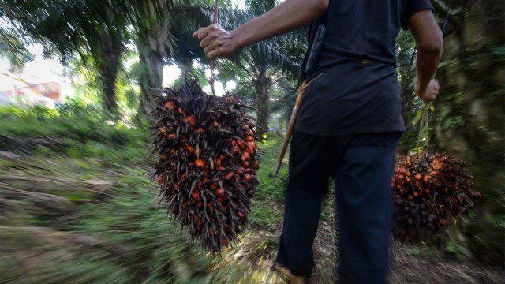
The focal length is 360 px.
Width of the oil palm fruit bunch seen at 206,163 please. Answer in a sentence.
The oil palm fruit bunch seen at 206,163 is roughly 292 millimetres across.
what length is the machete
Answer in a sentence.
The estimate for the length of the machete is 471 millimetres.
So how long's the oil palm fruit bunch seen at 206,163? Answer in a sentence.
A ruler laid along the oil palm fruit bunch seen at 206,163 would read about 484 millimetres.
